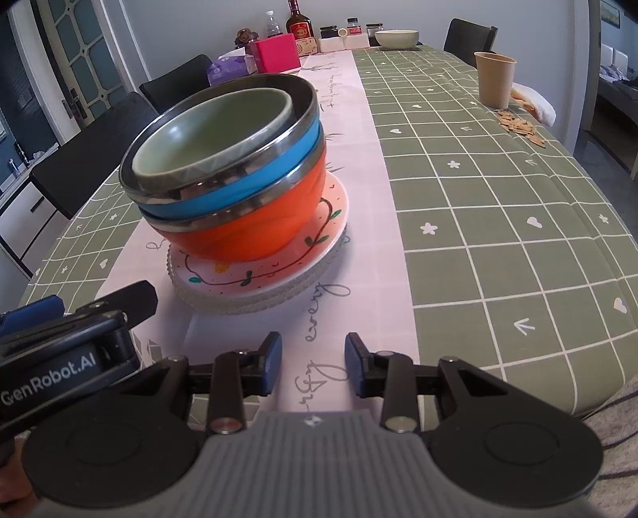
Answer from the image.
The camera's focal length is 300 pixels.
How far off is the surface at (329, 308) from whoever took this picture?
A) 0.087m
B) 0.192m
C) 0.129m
B)
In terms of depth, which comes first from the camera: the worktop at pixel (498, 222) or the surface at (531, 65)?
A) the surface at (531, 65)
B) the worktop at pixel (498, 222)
B)
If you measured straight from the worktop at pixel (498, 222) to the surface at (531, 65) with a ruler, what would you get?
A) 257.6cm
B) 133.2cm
B)
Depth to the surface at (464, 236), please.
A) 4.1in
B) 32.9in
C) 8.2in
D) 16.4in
C)
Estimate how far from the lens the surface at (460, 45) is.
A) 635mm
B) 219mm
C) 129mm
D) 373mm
A)
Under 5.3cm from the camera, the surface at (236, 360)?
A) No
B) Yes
A)
